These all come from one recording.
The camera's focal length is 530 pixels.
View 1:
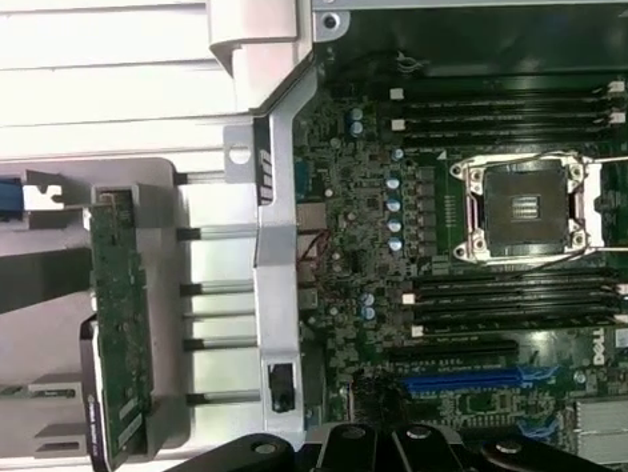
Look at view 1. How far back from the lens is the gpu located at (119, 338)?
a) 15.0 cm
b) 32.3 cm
b
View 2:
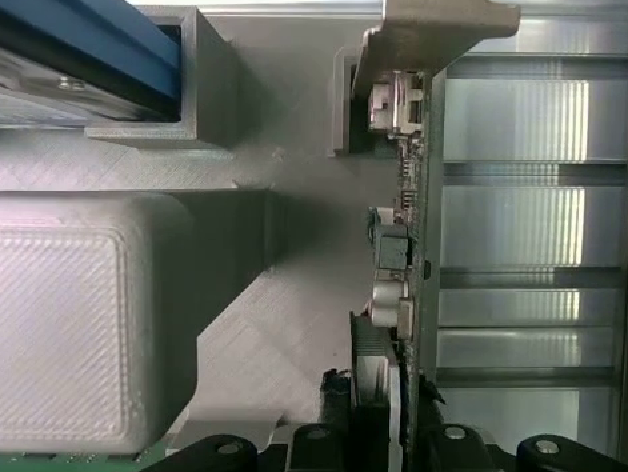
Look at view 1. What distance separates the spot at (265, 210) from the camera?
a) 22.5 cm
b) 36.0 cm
a
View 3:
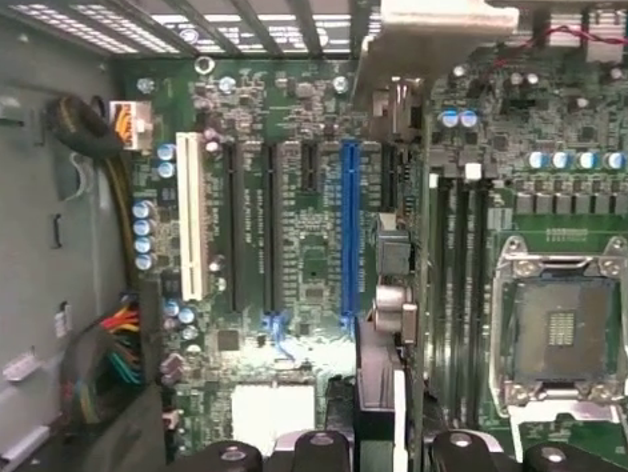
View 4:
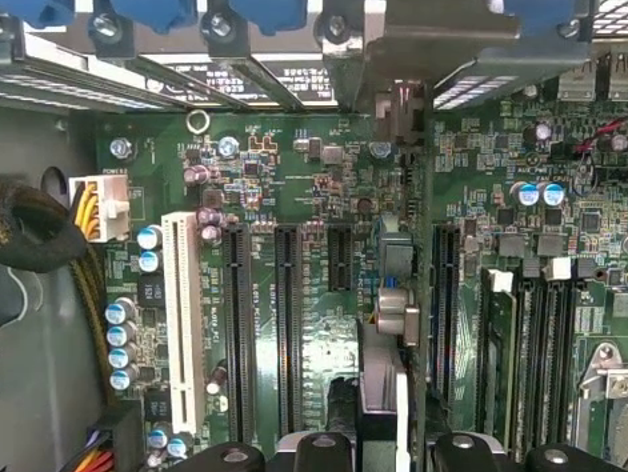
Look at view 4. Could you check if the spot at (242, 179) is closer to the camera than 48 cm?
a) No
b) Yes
b
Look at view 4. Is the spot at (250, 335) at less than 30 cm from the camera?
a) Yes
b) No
a
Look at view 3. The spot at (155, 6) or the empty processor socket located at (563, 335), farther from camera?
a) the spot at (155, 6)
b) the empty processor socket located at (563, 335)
b
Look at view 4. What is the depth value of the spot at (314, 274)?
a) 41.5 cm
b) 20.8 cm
b
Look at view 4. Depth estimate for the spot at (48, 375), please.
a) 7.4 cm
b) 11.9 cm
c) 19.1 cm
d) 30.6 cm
c
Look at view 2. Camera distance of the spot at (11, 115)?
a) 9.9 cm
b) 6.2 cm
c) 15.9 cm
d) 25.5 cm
c
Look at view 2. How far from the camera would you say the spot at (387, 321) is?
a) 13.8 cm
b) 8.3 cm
a
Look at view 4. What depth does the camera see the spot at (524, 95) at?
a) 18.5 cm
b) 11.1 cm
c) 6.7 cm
a
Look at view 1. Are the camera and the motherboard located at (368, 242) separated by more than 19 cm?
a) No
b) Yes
b
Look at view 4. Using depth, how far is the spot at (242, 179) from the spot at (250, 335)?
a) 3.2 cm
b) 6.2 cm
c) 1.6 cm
b
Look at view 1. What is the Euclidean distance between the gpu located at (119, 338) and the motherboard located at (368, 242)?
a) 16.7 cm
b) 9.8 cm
a
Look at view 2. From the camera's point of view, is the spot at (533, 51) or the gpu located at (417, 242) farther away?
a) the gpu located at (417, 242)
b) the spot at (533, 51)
b
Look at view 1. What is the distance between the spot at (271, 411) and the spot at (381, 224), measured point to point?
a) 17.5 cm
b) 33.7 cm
a
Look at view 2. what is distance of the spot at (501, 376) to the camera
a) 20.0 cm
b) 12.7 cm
a
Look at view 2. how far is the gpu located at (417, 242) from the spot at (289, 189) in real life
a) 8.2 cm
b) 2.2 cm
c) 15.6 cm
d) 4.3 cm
a
